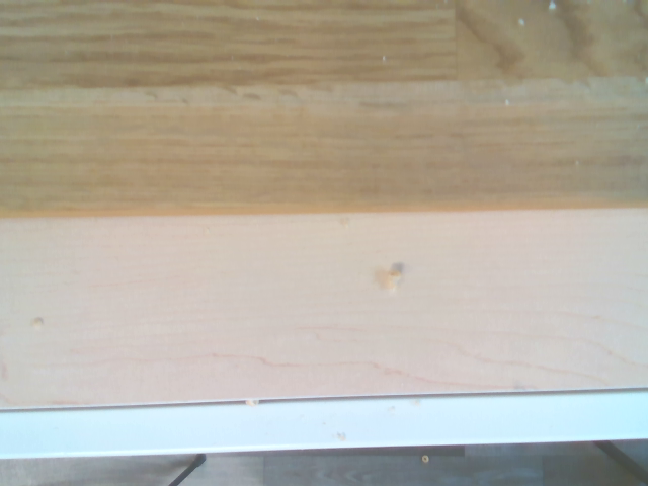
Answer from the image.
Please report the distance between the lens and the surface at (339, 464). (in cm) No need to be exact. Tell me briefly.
The surface at (339, 464) is at a depth of 70 cm.
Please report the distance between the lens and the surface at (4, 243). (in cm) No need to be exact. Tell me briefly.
The surface at (4, 243) is at a depth of 21 cm.
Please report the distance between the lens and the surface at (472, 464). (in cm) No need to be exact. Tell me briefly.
The surface at (472, 464) is at a depth of 70 cm.
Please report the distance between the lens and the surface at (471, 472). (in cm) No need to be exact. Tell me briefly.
The surface at (471, 472) is at a depth of 70 cm.
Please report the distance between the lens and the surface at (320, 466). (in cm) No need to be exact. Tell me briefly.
The surface at (320, 466) is at a depth of 70 cm.
